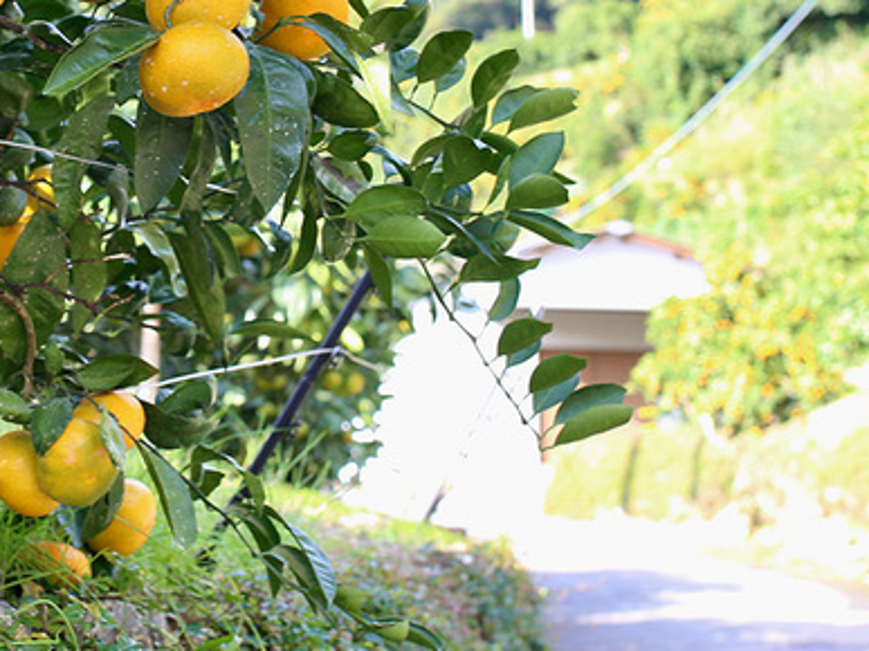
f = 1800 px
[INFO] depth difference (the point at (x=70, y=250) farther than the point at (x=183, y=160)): 0.2 m
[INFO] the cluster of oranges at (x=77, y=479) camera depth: 1.2 m
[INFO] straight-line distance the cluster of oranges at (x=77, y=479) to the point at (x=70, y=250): 0.2 m
